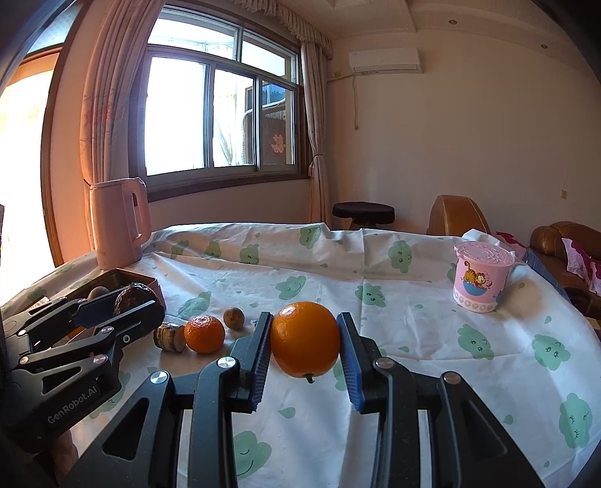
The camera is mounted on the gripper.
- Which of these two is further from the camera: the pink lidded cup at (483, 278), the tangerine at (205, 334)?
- The pink lidded cup.
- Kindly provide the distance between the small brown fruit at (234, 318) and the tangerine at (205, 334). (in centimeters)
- 4.9cm.
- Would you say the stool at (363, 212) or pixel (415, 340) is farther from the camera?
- The stool at (363, 212).
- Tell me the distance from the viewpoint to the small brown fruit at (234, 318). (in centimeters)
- 25.8cm.
